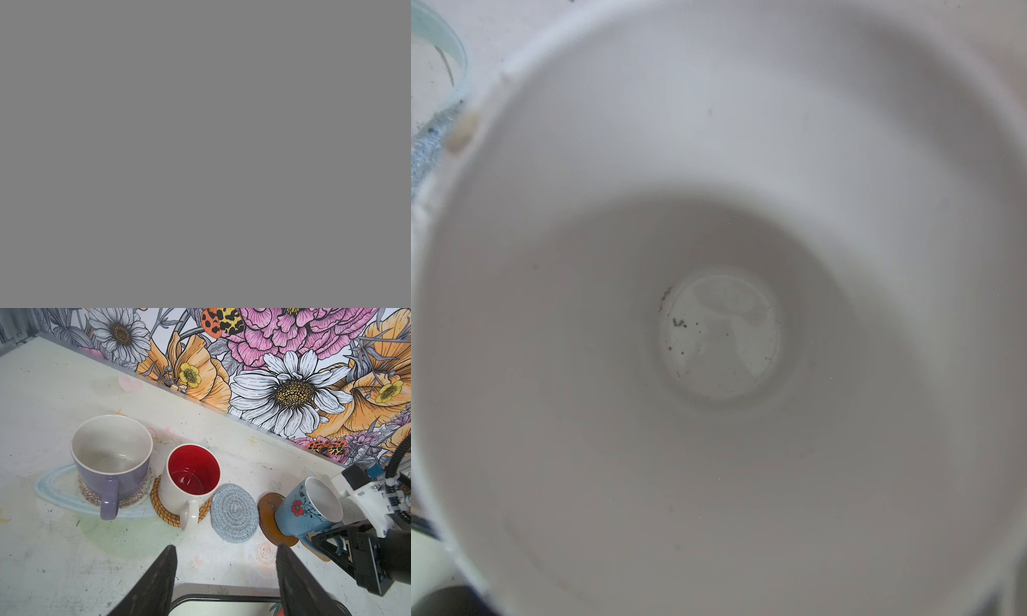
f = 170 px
Relative to the jaws, the side-to-side position of the tray at x=228, y=598 is 0.2 cm right.
For the fingers to line up with the brown coaster at x=269, y=521, the hand should shift 8.8 cm right.
Projected onto the approach axis, the distance from the fingertips to the brown coaster at x=269, y=521 comes to 20.1 cm.
